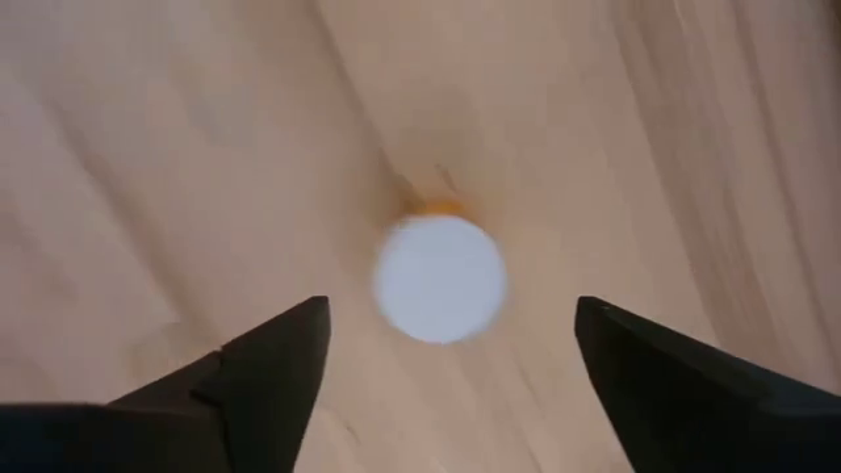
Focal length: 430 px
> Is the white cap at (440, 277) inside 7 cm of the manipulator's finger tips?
Yes.
